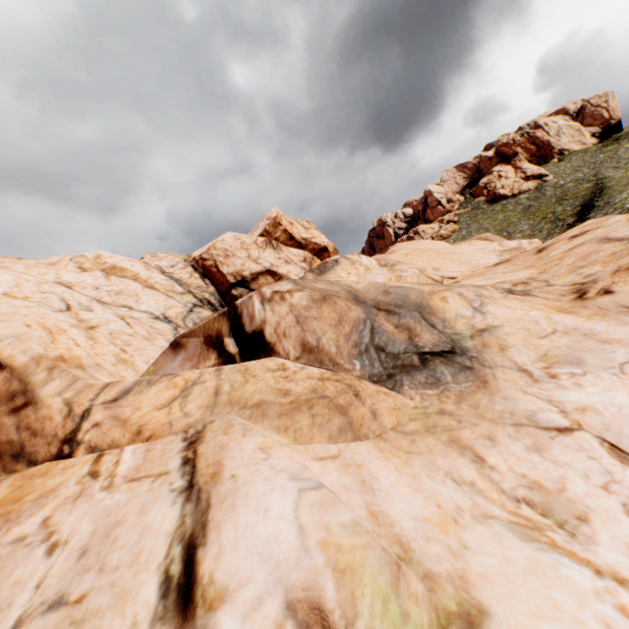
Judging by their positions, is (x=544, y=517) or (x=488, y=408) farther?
(x=488, y=408)

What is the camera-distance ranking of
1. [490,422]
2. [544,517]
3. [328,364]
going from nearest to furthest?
[544,517]
[490,422]
[328,364]

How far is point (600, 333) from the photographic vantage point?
8.76 metres

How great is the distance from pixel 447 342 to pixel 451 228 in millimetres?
69048

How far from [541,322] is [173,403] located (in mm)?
11188

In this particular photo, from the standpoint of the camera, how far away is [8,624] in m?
3.47

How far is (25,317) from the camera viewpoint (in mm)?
9523

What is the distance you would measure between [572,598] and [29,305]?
1581cm

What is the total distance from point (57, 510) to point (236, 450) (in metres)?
2.78

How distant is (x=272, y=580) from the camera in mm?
3572

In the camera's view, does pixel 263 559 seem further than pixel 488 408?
No

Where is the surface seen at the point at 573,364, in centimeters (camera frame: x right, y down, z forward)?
(662, 127, 804)

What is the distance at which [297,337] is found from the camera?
926 cm

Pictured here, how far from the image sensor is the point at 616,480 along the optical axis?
5.34m

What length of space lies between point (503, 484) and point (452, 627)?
110 inches

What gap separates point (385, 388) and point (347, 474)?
2927 millimetres

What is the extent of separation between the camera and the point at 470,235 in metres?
65.2

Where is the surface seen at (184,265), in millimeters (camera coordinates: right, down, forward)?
(-9187, -3432, 22188)

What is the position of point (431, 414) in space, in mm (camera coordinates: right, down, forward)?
(2808, 2385, 7520)

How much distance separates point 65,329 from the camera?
10.3 m

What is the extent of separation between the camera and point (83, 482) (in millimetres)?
5602

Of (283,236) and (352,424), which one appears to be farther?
(283,236)

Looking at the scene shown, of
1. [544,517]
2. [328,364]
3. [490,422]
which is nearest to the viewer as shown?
[544,517]
